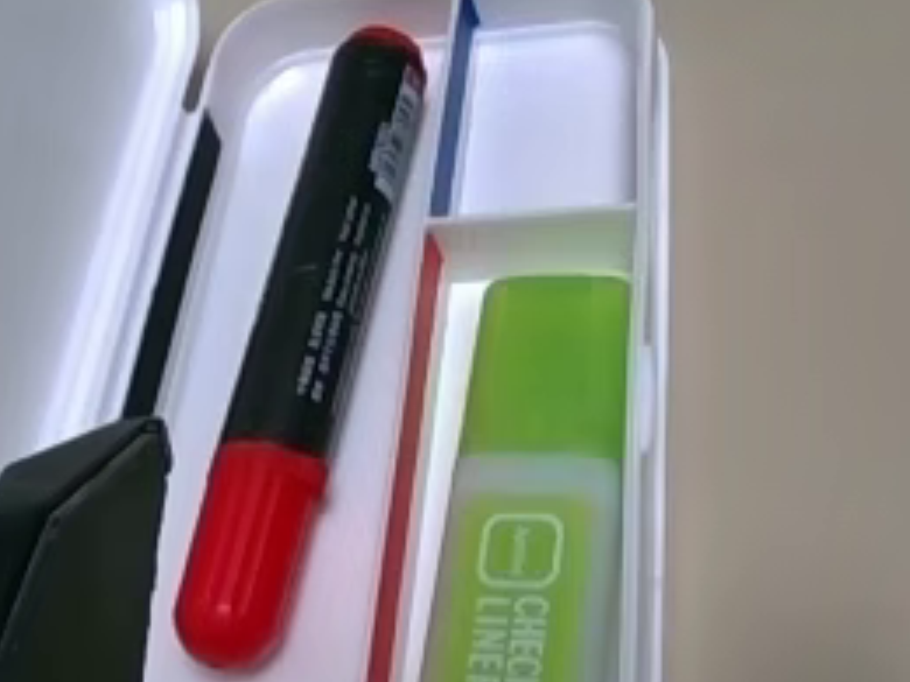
The true width of the red marker is 1.7 cm.
In the real scene, the red marker and the green highlighter are separated by 6.2 cm, point to point.
The green highlighter and the red marker differ in depth, and the closer of them is the green highlighter.
